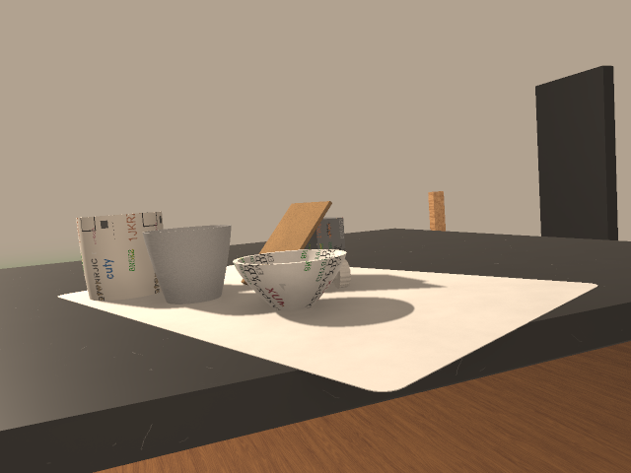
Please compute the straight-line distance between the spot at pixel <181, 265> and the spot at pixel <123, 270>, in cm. approximately 10.0 cm
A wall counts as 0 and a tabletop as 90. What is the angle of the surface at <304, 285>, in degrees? approximately 36 deg
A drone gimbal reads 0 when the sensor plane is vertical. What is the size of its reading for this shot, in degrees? approximately 4 deg
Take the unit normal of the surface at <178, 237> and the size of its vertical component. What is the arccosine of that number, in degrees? approximately 82 deg
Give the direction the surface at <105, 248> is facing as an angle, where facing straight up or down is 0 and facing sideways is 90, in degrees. approximately 88 deg
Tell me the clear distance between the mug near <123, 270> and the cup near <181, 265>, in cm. approximately 2.2 cm
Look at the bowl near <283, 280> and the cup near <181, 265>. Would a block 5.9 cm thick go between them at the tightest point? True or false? false
